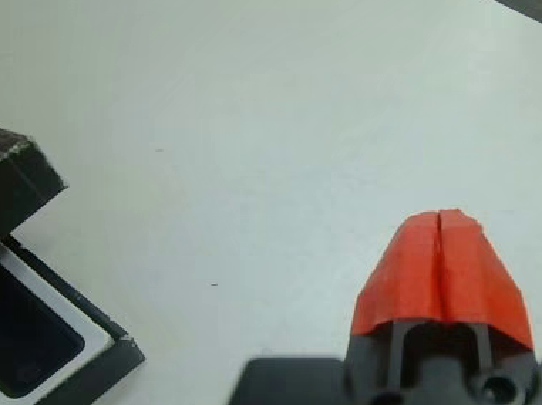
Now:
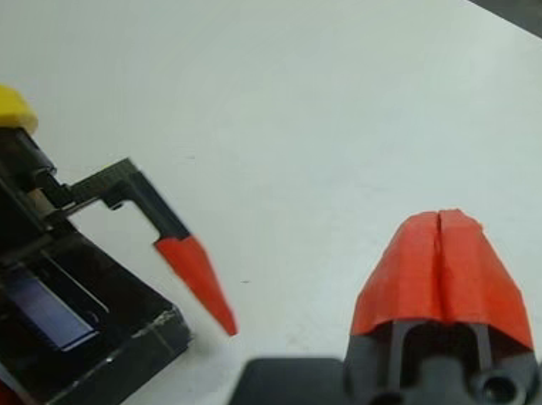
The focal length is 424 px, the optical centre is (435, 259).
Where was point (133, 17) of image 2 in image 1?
[106, 5]
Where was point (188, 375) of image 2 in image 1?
[151, 385]
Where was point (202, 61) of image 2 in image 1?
[178, 48]
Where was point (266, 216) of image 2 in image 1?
[243, 209]
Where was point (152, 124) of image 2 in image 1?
[122, 114]
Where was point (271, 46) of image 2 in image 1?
[252, 32]
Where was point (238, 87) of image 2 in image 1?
[216, 74]
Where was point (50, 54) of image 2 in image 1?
[18, 45]
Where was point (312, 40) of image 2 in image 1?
[296, 25]
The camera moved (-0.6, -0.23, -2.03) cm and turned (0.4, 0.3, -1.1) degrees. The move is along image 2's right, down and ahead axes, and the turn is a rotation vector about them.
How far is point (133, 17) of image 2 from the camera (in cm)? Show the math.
Same point in image 1: (106, 5)
Lens distortion: too large to triangulate
Estimated depth ≈ 36.7 cm
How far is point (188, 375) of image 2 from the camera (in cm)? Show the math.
Same point in image 1: (151, 385)
Lens distortion: small
Corrected for the turn = (151, 385) rotated by (-0.4, -0.3, 1.1) degrees = (145, 383)
Parallax in x = 145 − 188 = -43 px
Pixels from centre = 145 − 435 = -290 px
Depth = (focal length × move right − pixels from centre × move ahead) / parallax = (424 × (-0.6) − (-290) × (-2.03)) / (-43) = (-254.4 − 588.7) / (-43) = -843.1 / (-43) = 19.6 cm
